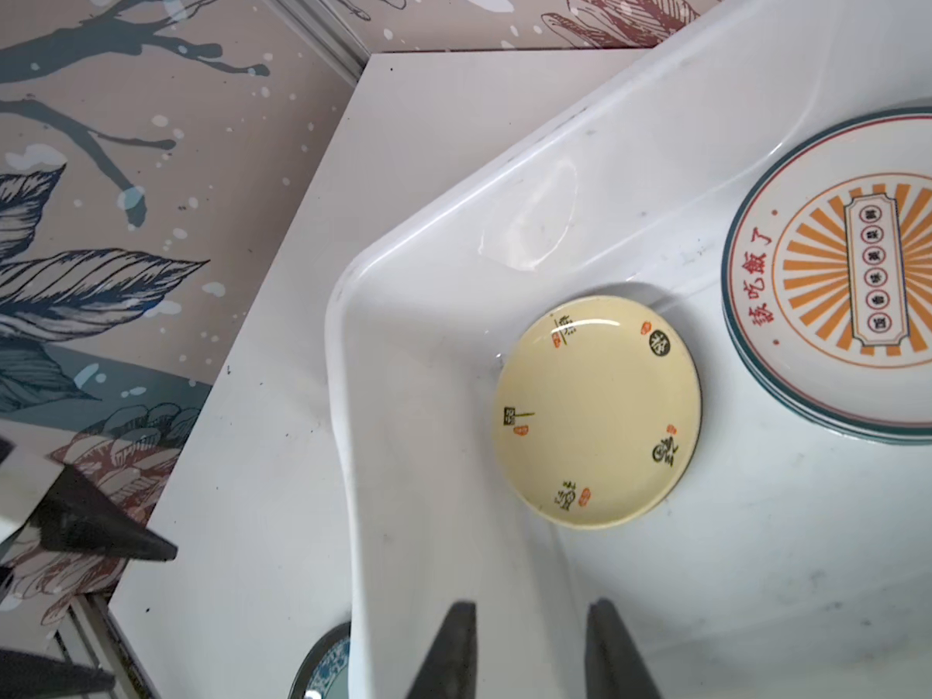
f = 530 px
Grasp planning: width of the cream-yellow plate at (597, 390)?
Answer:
approximately 15.1 cm
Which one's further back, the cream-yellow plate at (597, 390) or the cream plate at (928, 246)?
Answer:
the cream-yellow plate
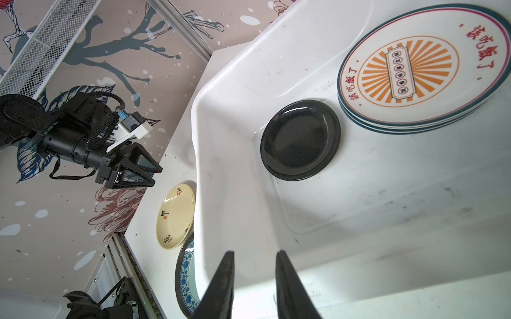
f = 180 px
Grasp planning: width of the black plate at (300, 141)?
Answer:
approximately 14.7 cm
